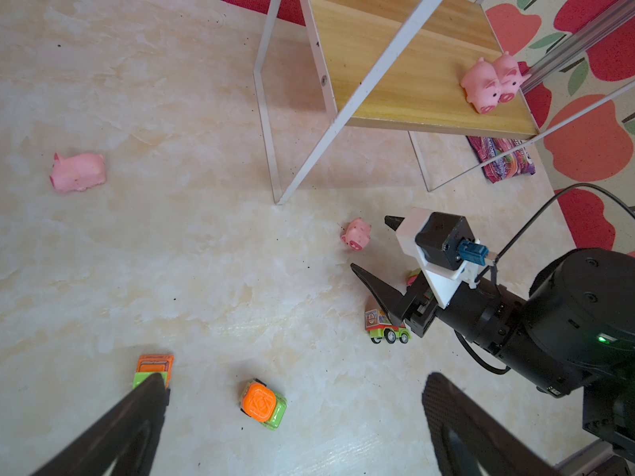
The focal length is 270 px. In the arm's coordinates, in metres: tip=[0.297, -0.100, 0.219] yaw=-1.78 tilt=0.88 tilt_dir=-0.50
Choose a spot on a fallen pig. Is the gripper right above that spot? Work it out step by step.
Fallen pig: pixel (78, 171)
Spot straight below the gripper: (227, 356)
Gap right in the picture ≈ -0.157 m
Gap up in the picture ≈ 0.158 m
Picture right, in the arm's axes = (cos(yaw), sin(yaw)) = (cos(-1.78), sin(-1.78)) = (-0.208, -0.978)
Picture up, in the arm's axes = (-sin(yaw), cos(yaw)) = (0.978, -0.208)
Move = gap right × picture right + gap up × picture up = -0.157 × (-0.208, -0.978) + 0.158 × (0.978, -0.208) = (0.187, 0.121) m
New position = tip + move = (0.297, -0.100) + (0.187, 0.121) = (0.484, 0.021) m
Length of the move = √(0.187² + 0.121²) = 0.223 m
Lined up (within 0.02 m)? 0.223 ≥ 0.02, so no
